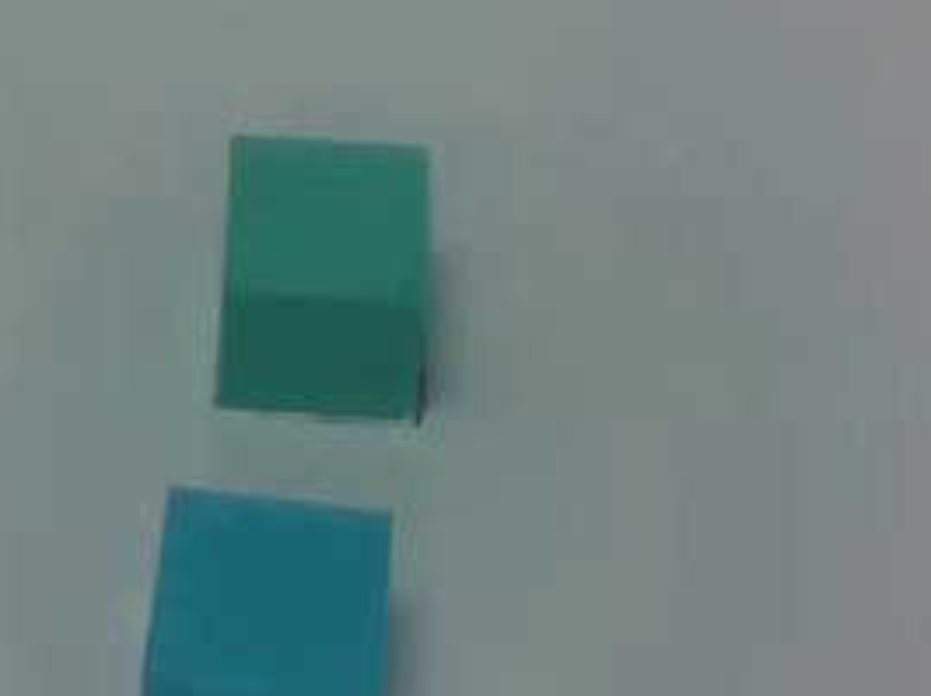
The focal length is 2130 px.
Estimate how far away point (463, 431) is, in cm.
43.3
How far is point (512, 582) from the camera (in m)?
0.411
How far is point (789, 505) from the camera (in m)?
0.425
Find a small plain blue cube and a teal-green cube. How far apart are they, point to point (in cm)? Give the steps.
Small plain blue cube: at (271, 624), depth ≈ 36.0 cm
Teal-green cube: at (323, 309), depth ≈ 40.9 cm
Offset in the image plane ≈ 5.6 cm
Depth offset = 40.9 - 36.0 = 4.9 cm
Straight-line distance = √(offset in the image plane² + depth offset²) = √(5.6² + 4.9²) = 7.4 cm
